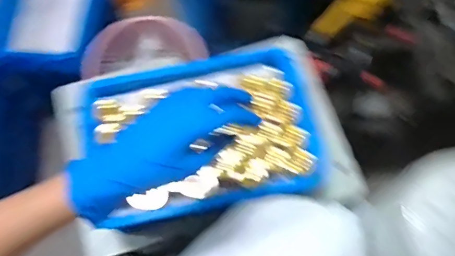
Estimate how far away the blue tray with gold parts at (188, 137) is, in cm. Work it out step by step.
Edge pixels: (69, 166), (313, 117)
Actual size: about 38.7 cm
Apparent size = sqrt((313 - 69)^2 + (166 - 117)^2) = 249 px
Focal length: about 390 px
Distance = focal length * actual size / apparent size = 390 * 38.7 / 249 = 60.6 cm
